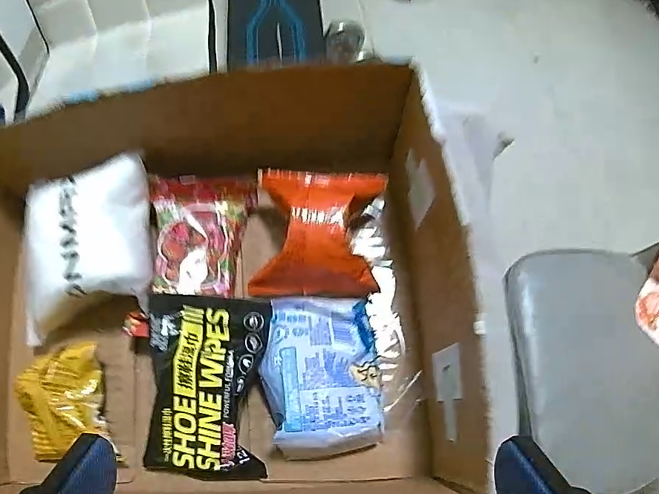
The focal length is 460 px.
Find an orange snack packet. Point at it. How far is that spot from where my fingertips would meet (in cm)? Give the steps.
Where the fingertips would meet: pixel (308, 432), depth ≈ 12.9 cm
Orange snack packet: pixel (316, 264), depth ≈ 28.6 cm
Ahead = object depth − fingertip depth = 28.6 − 12.9 = 15.7 cm
Right of the fingertips ≈ 0.6 cm
Down from the fingertips ≈ -6.3 cm
Total distance = √(ahead² + right² + down²) = √(15.7² + 0.6² + (-6.3)²) = 16.9 cm
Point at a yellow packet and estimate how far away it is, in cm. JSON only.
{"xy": [61, 388], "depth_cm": 27.4}
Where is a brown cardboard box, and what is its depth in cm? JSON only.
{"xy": [325, 119], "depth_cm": 30.2}
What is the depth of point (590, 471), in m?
0.561
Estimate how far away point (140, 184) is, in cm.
30.5
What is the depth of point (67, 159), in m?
0.306
